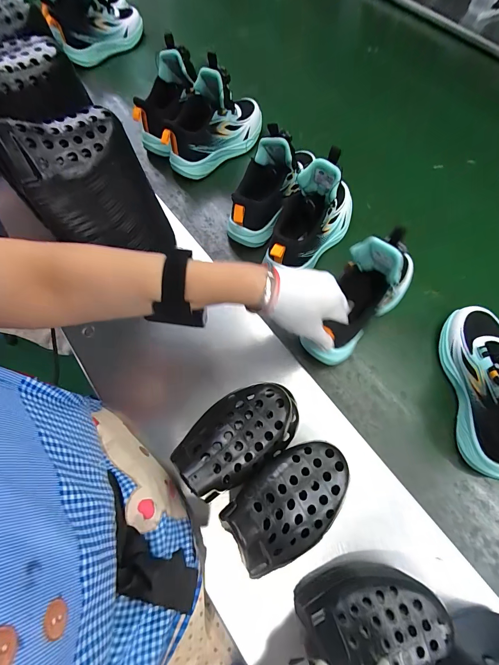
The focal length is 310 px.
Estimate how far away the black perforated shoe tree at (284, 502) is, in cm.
27.5
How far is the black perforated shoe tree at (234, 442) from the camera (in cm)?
30.7
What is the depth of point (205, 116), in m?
0.493
